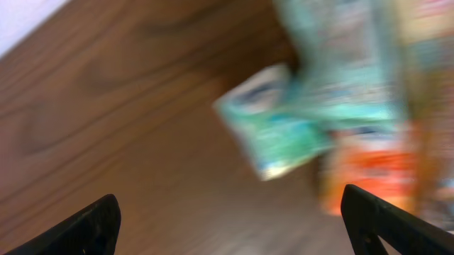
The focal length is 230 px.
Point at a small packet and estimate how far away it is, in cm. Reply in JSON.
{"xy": [281, 139], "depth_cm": 17.2}
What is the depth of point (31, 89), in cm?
23.4
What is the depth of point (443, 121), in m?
0.152
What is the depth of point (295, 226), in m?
0.199
